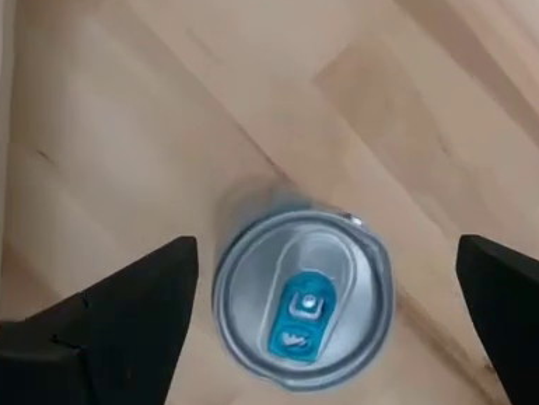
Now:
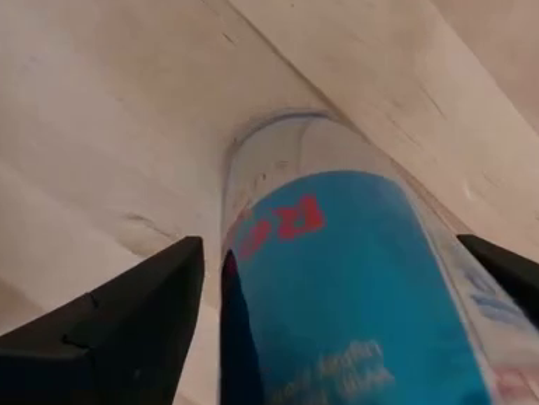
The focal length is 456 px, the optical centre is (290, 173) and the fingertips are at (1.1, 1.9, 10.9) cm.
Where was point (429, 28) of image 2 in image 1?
[346, 137]
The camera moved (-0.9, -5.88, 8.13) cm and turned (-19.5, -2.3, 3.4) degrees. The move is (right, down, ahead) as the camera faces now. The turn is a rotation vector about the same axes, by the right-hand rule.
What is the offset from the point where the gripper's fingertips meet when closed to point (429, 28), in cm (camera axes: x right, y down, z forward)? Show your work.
Same point in image 1: (346, 137)
Lens distortion: small
Without the rotation = (346, 137) rotated by (19.5, 2.3, -3.4) degrees = (364, -35)
Parallax in x = 364 − 429 = -65 px
Pixels from centre = 364 − 290 = 74 px
Depth = (focal length × move right − pixels from centre × move ahead) / parallax = (456 × (-0.9) − 74 × 8.13) / (-65) = (-410.4 − 601.62) / (-65) = -1012.02 / (-65) = 15.6 cm
Right of the camera = (x − centre x) × depth / focal length = (429 − 290) × 15.6 / 456 = 4.8 cm
Down from the camera = (y − centre y) × depth / focal length = (28 − 173) × 15.6 / 456 = -5.0 cm
From the fingertips = (right, down, depth) − fingertips = (4.8, -5.0, 15.6) − (1.1, 1.9, 10.9) = (3.7, -6.9, 4.7) cm
Between the fingers? no
